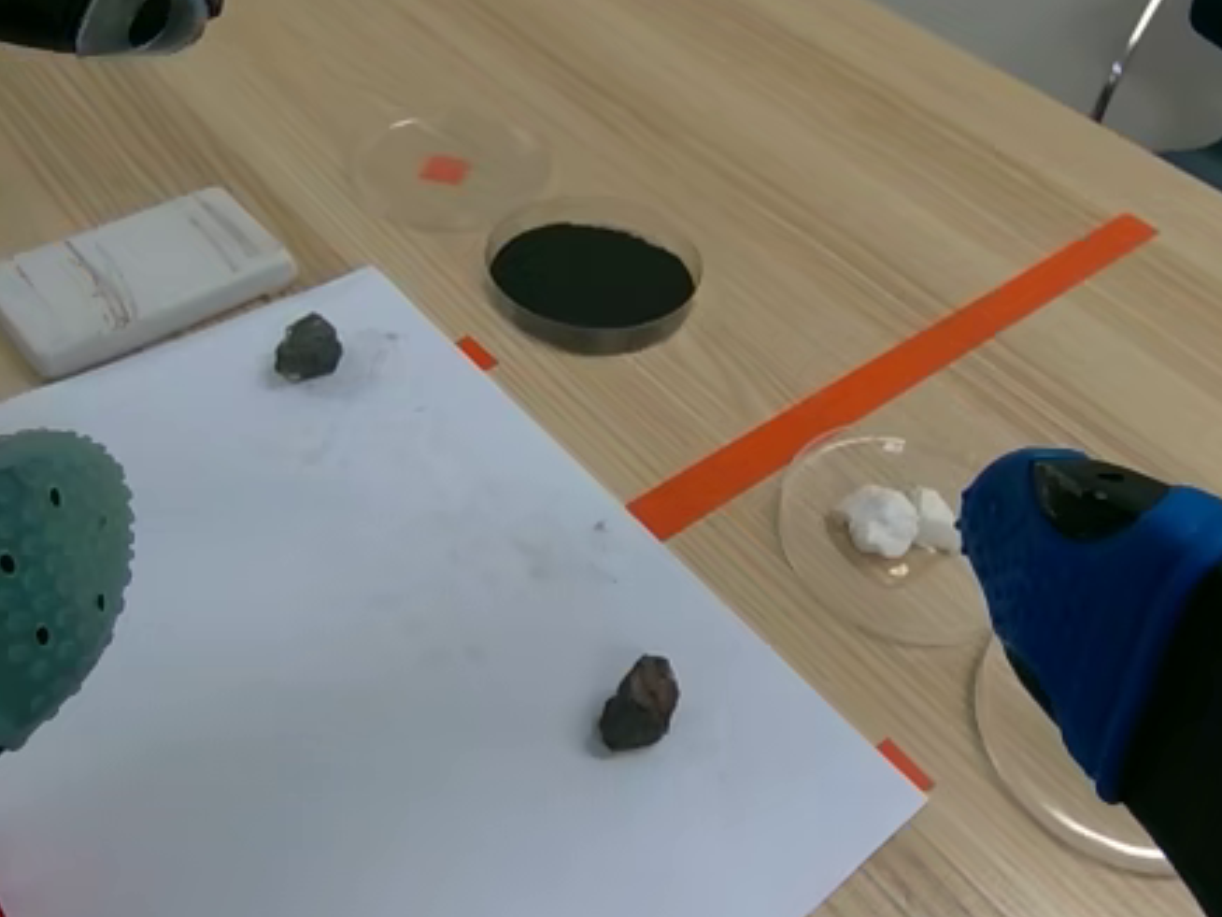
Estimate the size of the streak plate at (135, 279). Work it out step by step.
Actual size ≈ 10.4 cm
Edges: (3, 327), (271, 235)
Apparent size = sqrt((271 - 3)^2 + (327 - 235)^2) = 283 px
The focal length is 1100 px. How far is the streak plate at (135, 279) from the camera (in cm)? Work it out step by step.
Depth = focal length * actual size / apparent size = 1100 * 10.4 / 283 = 40.4 cm
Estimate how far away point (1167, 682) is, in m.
0.091
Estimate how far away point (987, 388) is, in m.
0.447
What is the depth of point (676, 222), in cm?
50.2
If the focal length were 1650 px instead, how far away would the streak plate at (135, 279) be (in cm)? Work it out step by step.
Depth = focal length * actual size / apparent size = 1650 * 10.4 / 283 = 60.6 cm
